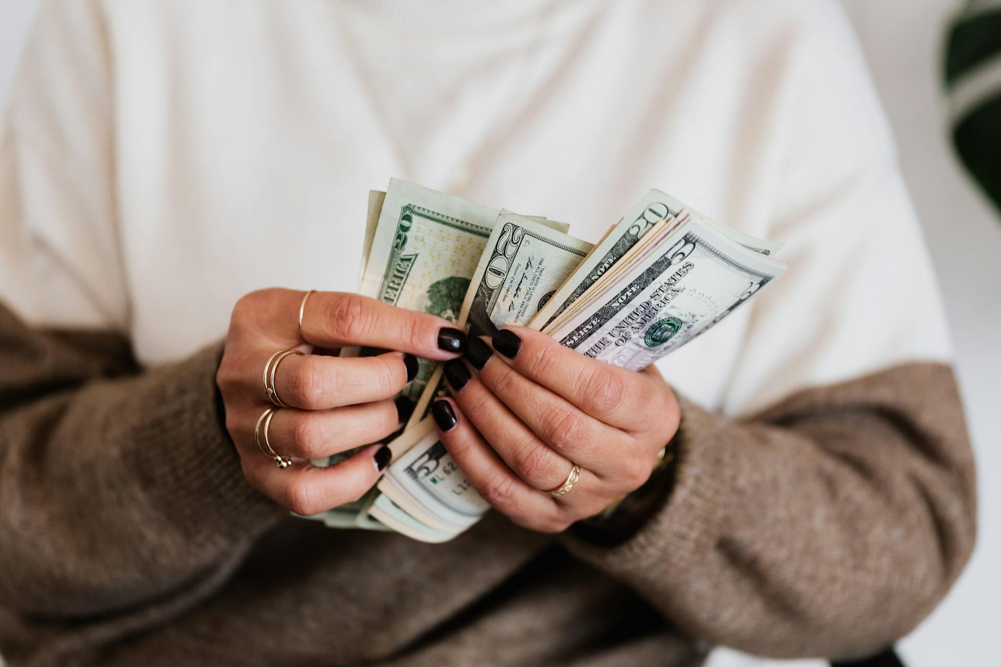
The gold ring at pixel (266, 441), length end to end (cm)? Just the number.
2.1
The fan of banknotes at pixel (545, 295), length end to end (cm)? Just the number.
17.1
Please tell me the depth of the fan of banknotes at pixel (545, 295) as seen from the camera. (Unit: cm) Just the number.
30.8
